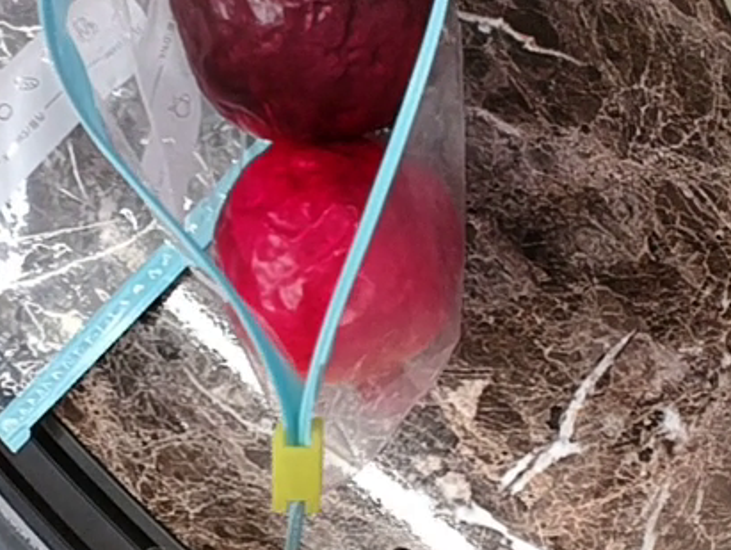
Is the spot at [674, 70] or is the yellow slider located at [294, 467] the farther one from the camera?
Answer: The spot at [674, 70].
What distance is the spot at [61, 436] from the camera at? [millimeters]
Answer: 233mm.
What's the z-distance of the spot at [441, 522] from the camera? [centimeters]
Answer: 21.4cm.
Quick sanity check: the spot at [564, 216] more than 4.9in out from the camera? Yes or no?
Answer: Yes.
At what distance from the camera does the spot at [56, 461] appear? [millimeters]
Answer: 234mm.
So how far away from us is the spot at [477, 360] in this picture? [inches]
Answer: 8.3in.
